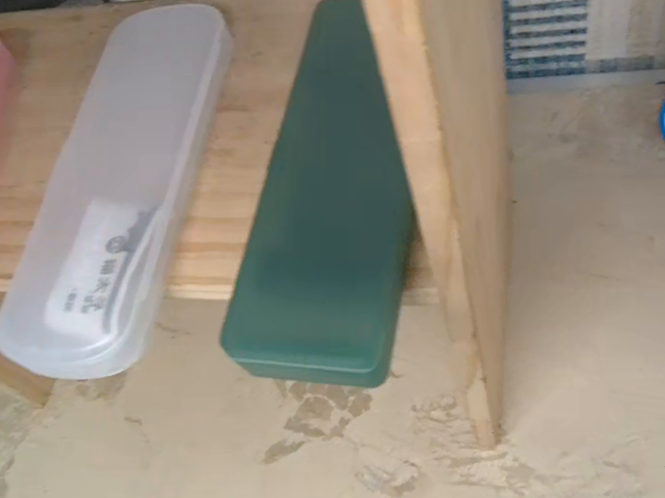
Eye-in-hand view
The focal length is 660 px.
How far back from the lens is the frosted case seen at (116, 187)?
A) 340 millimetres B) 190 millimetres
A) 340 millimetres
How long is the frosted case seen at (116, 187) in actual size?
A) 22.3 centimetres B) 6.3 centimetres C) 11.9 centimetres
A) 22.3 centimetres
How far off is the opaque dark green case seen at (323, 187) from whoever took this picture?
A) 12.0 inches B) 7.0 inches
A) 12.0 inches
